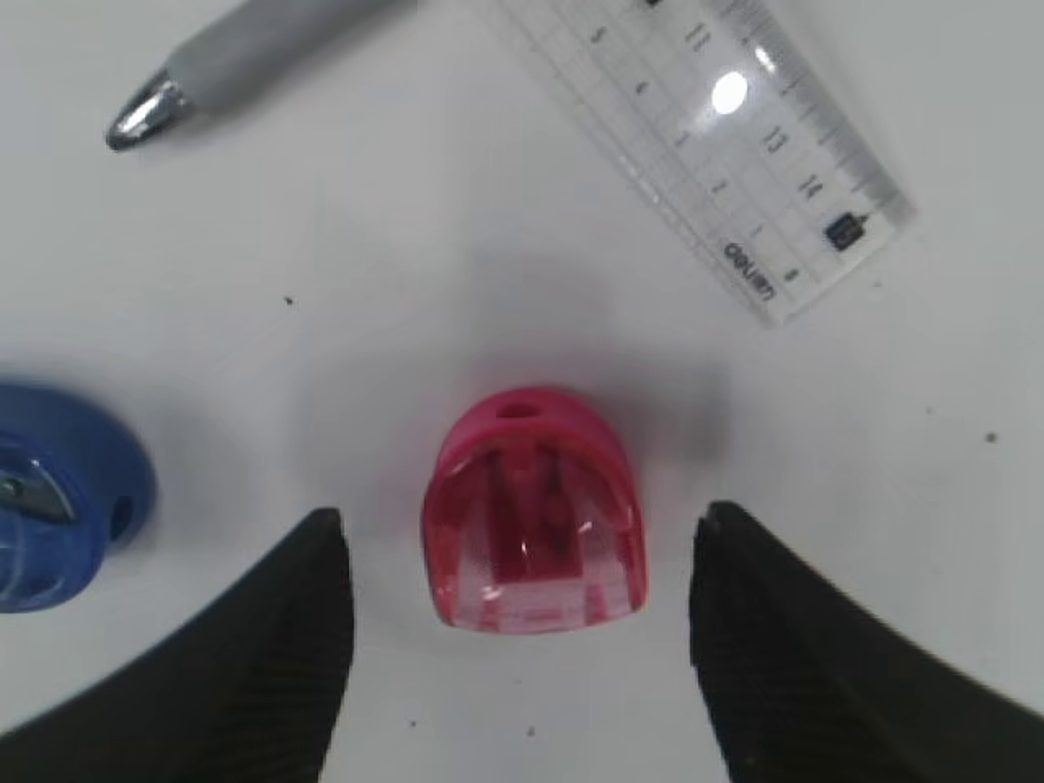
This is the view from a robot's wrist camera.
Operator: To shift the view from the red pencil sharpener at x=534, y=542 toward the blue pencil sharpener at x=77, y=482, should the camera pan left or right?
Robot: Left
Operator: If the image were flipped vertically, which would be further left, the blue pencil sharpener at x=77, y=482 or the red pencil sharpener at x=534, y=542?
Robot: The blue pencil sharpener
